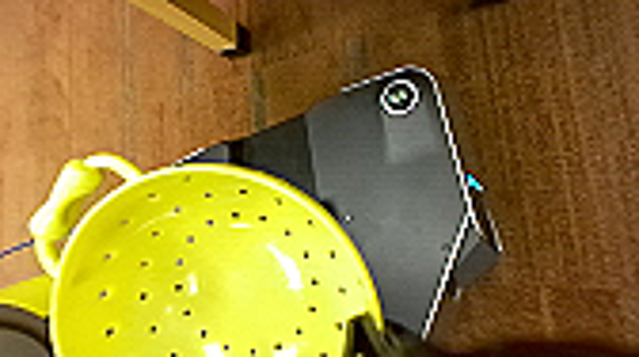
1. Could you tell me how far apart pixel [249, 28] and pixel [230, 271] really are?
The distance from pixel [249, 28] to pixel [230, 271] is 102.9 centimeters.
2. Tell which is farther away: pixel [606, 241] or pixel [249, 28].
From the camera's viewpoint, the farther of pixel [606, 241] and pixel [249, 28] is pixel [249, 28].
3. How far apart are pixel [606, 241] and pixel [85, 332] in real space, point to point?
In the real scene, pixel [606, 241] and pixel [85, 332] are separated by 78.2 centimeters, point to point.
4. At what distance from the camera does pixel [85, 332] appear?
Pixel [85, 332] sits 14.9 centimeters from the camera.
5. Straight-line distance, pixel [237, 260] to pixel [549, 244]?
The estimated distance from pixel [549, 244] to pixel [237, 260] is 69.8 centimeters.
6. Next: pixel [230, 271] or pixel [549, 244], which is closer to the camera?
Checking pixel [230, 271] against pixel [549, 244], the one with less depth is pixel [230, 271].
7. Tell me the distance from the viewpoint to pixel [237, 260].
In camera coordinates, pixel [237, 260] has a depth of 16.1 centimeters.
